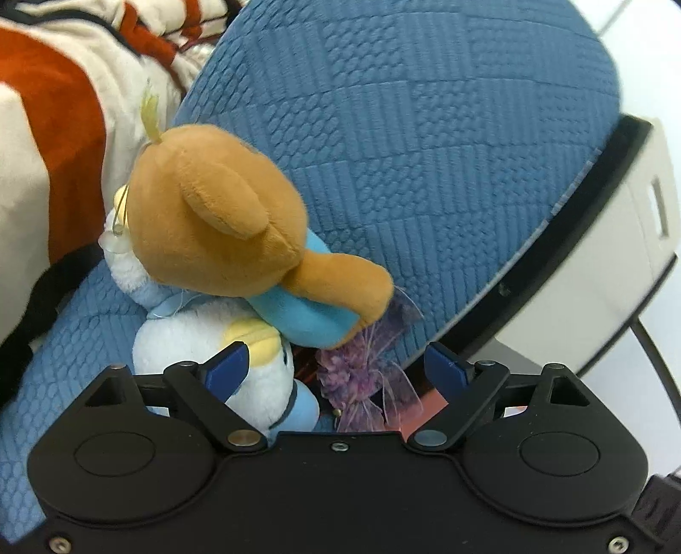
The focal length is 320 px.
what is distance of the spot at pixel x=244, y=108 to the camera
0.231 metres.

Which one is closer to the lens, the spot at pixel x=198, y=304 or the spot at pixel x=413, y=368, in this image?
The spot at pixel x=198, y=304.

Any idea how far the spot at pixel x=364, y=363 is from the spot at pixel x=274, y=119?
0.253 metres.

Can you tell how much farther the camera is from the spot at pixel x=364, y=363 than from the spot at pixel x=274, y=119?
0.090 metres.

